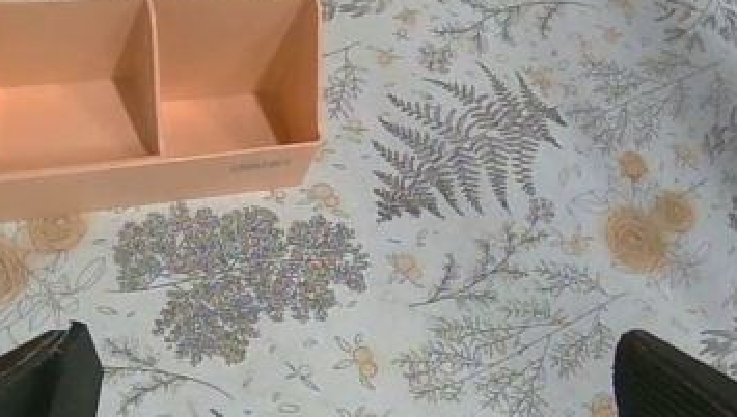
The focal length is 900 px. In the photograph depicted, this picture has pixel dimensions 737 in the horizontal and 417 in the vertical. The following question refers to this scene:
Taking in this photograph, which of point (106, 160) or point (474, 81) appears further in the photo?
point (474, 81)

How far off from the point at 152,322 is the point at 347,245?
0.113m

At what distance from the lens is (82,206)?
440mm

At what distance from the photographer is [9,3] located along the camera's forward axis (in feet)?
1.262

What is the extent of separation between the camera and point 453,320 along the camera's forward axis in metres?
0.480

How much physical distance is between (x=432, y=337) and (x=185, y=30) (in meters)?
0.201

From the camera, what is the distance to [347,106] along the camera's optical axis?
530mm

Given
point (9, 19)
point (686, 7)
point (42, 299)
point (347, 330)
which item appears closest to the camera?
point (9, 19)

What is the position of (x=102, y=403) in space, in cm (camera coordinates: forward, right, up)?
(40.4, -12.1, -8.9)

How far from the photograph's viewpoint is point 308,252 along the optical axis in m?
0.474

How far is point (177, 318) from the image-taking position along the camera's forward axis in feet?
1.426

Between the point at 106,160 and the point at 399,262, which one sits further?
the point at 399,262

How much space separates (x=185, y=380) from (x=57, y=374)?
0.992 feet

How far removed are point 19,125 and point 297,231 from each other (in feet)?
0.489

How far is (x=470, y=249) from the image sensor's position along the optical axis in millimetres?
506

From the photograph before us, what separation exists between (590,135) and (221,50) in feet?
0.818

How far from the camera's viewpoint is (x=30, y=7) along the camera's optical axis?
39.1 cm

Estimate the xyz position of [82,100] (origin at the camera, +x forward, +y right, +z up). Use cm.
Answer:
(44.6, -14.3, 5.4)

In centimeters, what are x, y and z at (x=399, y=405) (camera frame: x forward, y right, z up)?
(44.7, 1.5, -9.9)

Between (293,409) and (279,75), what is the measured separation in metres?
0.180

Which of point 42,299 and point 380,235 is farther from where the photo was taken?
point 380,235

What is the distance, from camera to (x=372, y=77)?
21.49 inches

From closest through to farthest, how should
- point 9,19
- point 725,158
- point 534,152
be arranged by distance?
1. point 9,19
2. point 534,152
3. point 725,158
